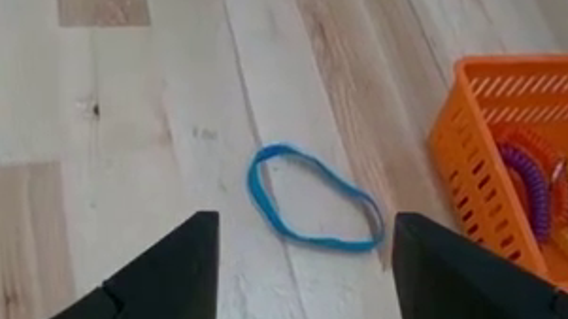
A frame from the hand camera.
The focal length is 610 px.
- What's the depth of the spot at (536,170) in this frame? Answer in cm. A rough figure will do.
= 32
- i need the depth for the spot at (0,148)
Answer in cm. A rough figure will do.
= 26
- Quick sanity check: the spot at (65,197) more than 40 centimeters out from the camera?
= No.
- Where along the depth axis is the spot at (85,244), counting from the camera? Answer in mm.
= 256
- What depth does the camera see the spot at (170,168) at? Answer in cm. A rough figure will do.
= 28
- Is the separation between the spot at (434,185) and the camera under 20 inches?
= Yes.
